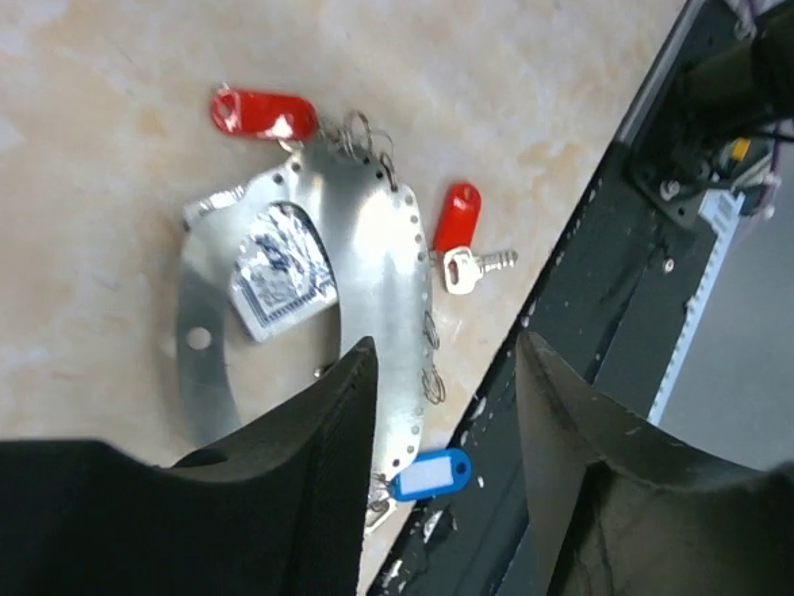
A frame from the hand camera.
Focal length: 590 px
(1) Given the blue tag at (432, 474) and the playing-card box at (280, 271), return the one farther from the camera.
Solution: The blue tag.
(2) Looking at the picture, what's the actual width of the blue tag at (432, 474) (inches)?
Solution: 0.9 in.
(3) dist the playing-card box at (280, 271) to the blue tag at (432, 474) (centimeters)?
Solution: 13.2 cm.
